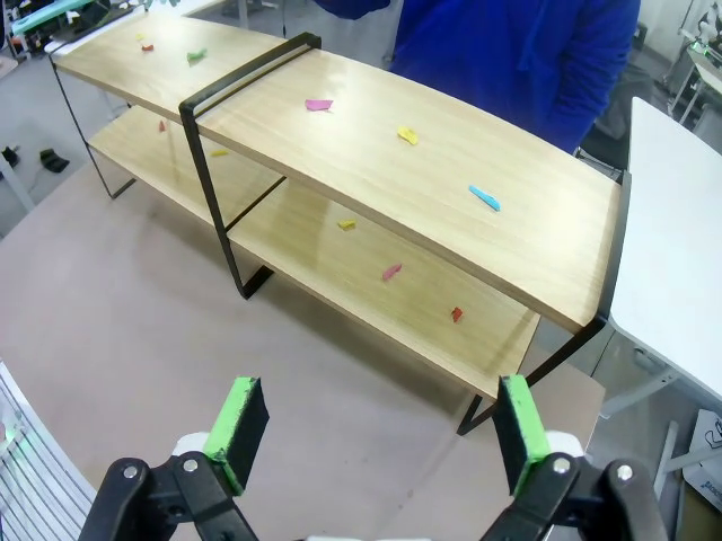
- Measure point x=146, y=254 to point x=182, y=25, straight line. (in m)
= 0.409
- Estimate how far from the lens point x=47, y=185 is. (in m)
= 1.845
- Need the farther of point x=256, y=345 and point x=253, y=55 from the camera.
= point x=256, y=345
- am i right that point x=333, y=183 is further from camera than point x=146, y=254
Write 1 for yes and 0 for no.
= 0
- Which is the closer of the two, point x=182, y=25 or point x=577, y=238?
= point x=577, y=238
